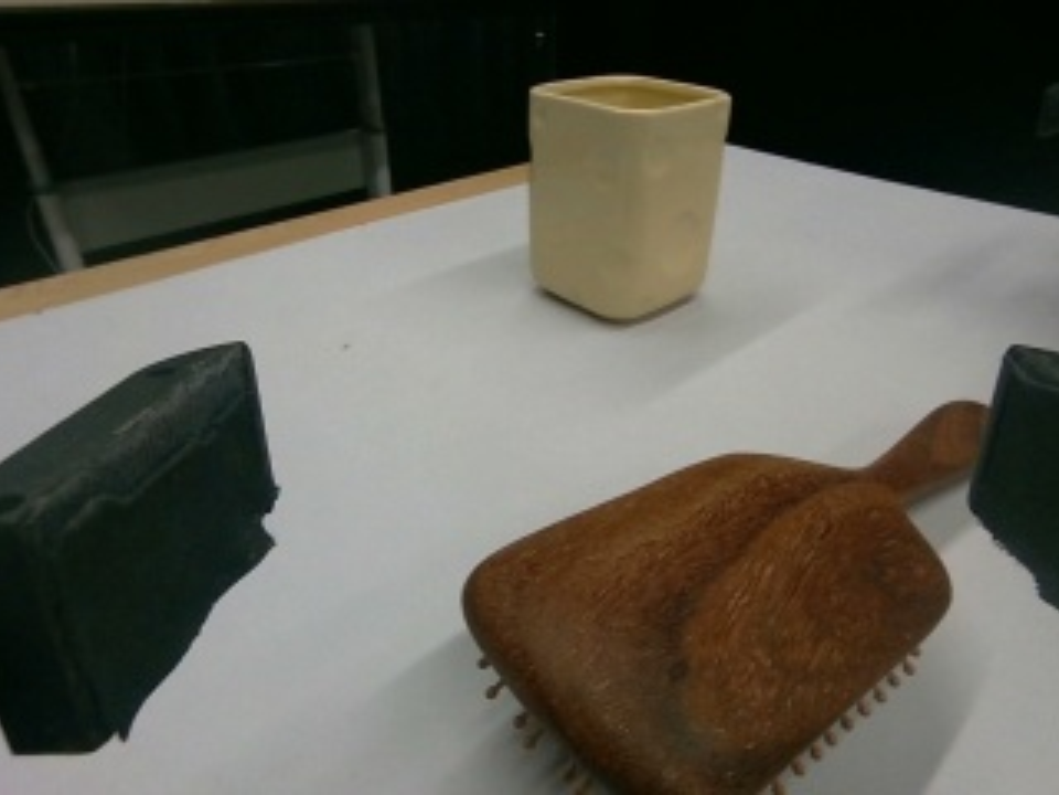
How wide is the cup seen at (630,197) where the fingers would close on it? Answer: 3.8 in
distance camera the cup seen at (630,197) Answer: 13.4 in
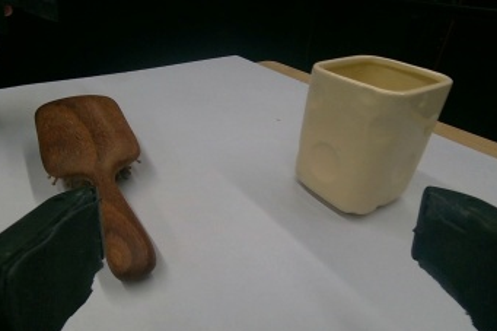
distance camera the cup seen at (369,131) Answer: 8.6 in
